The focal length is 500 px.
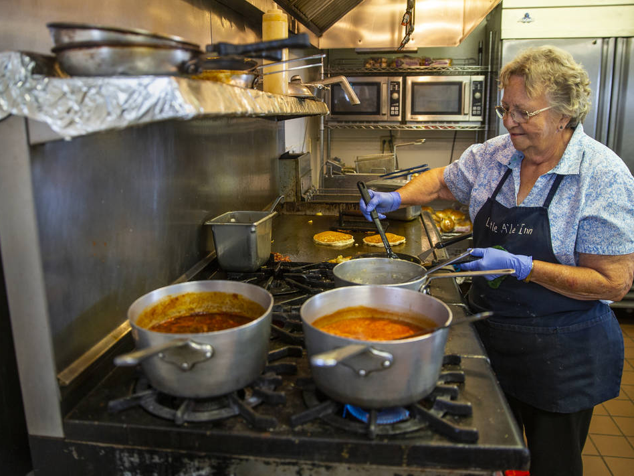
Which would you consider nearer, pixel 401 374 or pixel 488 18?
pixel 401 374

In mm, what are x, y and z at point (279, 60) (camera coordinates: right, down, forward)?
(-88, -413, 1152)

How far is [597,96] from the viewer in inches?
163

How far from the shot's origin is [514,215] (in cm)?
182

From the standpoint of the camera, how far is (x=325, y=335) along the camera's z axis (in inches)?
39.7

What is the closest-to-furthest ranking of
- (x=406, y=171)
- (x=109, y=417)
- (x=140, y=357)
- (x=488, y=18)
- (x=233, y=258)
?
1. (x=140, y=357)
2. (x=109, y=417)
3. (x=233, y=258)
4. (x=406, y=171)
5. (x=488, y=18)

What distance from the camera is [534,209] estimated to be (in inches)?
69.7

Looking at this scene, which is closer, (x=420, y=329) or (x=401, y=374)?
(x=401, y=374)

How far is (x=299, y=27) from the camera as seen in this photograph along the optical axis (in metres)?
3.43

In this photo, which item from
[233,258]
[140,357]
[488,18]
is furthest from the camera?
[488,18]

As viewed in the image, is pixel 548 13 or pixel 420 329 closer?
pixel 420 329

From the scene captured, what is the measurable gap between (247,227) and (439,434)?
1.18 m

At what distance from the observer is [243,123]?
104 inches

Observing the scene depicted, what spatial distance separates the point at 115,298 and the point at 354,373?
75 centimetres

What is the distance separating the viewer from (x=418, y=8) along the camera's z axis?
4.48m

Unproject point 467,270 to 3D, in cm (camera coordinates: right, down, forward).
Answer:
(52, 11, 173)

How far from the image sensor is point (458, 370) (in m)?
1.30

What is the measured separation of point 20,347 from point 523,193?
167 centimetres

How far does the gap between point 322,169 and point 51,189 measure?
4.27 m

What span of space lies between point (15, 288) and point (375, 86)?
436cm

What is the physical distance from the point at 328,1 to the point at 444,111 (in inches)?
80.3

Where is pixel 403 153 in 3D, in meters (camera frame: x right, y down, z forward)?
(1.03, -1.00, 5.93)

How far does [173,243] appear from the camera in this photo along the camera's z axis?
177 centimetres
